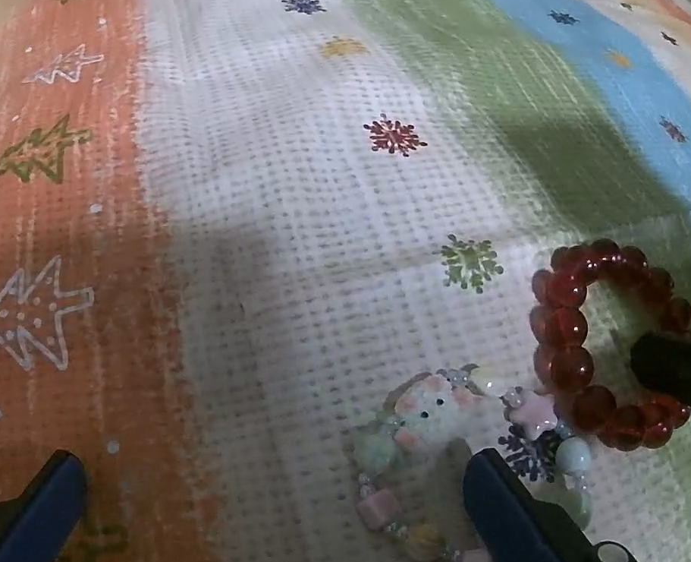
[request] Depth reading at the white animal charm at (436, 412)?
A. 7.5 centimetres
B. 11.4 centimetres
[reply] B
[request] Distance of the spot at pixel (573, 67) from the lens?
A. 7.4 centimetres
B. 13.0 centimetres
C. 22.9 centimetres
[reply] C
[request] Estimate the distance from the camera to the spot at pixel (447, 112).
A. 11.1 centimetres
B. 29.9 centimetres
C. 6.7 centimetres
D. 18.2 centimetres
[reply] D
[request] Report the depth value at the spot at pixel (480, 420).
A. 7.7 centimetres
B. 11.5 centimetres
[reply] B
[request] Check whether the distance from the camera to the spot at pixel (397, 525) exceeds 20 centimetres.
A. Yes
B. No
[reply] B
